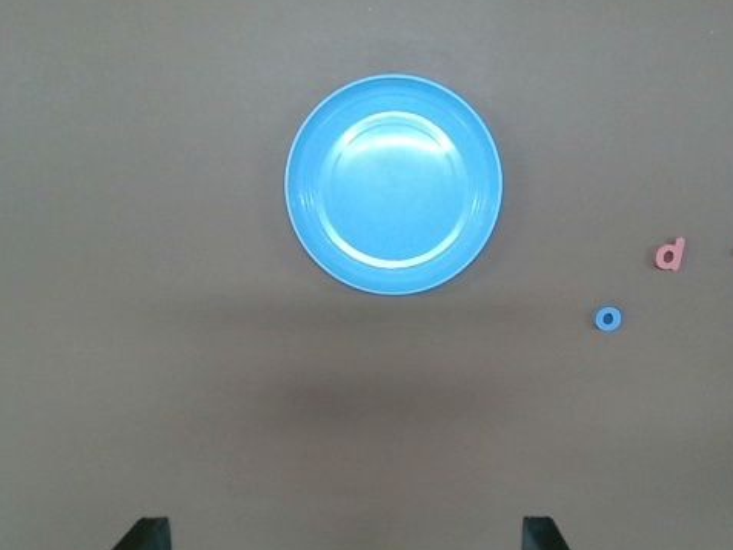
Query: distance from camera to the surface at x=152, y=251? I need it in inches. Tell me briefly.
Result: Depth: 23.1 inches.
Query: The surface at x=646, y=42: less than 50 inches from camera?
Result: Yes.
Query: If I'm looking through this camera, how far away is the surface at x=446, y=17? I need it in inches. Tell me briefly.
Result: Roughly 21.4 inches from the viewpoint.
Query: I'm wondering how far the surface at x=300, y=157 is from the surface at x=46, y=312. I need it in inches. Tell me briefly.
Result: Somewhere around 11.8 inches.
Query: What depth would a depth sensor at the camera report for the surface at x=474, y=349? I need it in inches. Answer in a sentence.
Result: The camera is 23.4 inches from the surface at x=474, y=349.
